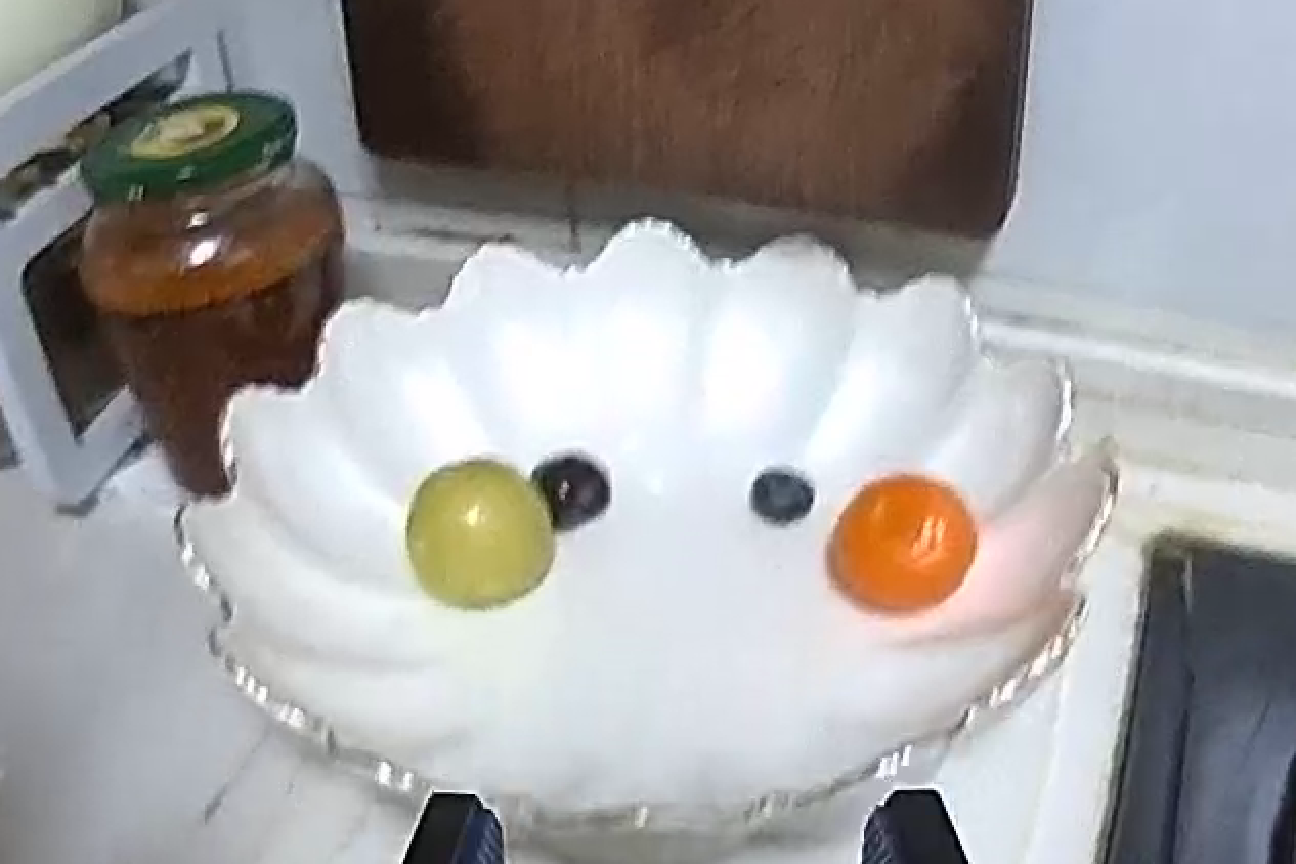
To bring the orange fruit at <895, 551> to the middle of the view, should the viewport pan left or right? Format: JSON
=> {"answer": "right"}
If the yellow-green fruit at <476, 525> started tipping sideways toward the orange fruit at <895, 551>, which side of the yellow-green fruit at <476, 525>, left or right as the camera sees it, would need a brace? Format: JSON
=> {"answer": "right"}
